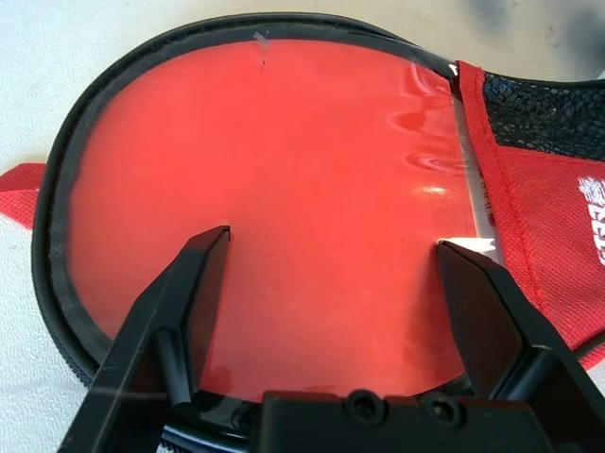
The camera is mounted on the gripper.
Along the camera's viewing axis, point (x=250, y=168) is 149 mm out.
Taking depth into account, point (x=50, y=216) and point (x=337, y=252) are 106 mm apart.
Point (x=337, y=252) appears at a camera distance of 136 mm.
